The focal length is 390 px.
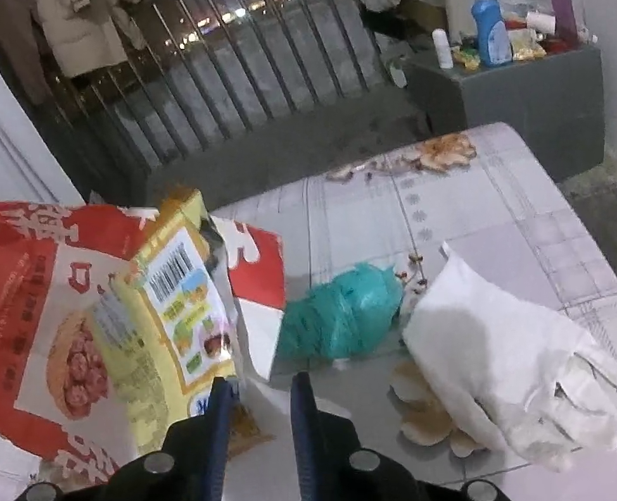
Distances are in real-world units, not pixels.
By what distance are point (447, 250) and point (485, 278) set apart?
0.038m

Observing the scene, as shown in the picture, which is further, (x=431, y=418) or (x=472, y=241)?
(x=472, y=241)

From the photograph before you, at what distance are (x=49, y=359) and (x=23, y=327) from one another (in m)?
0.025

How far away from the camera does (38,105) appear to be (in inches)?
59.03

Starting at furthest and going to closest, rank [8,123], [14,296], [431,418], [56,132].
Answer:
[56,132]
[8,123]
[431,418]
[14,296]

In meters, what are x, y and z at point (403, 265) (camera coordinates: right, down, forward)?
(0.081, 0.011, 0.326)

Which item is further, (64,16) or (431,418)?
(64,16)

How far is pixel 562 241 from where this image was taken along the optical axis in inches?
11.03

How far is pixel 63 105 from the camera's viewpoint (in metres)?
1.889

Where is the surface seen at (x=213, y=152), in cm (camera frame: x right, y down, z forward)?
(-56.7, -60.8, 230.0)

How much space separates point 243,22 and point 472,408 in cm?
232.9

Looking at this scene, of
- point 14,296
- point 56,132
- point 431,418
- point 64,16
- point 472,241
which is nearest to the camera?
point 14,296

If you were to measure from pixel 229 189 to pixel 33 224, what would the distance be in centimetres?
167.7

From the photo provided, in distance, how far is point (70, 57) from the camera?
4.636 ft

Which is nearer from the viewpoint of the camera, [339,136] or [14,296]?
[14,296]

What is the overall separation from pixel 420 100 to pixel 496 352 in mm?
1052

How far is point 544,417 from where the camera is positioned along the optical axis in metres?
0.187

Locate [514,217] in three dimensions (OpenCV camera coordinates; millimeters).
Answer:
(186, -33, 318)

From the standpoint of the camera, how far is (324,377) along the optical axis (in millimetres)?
268

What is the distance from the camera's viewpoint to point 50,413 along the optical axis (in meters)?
0.175

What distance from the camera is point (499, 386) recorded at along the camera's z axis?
8.34 inches

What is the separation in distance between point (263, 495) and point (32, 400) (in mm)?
155

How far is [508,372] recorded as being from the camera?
215 millimetres
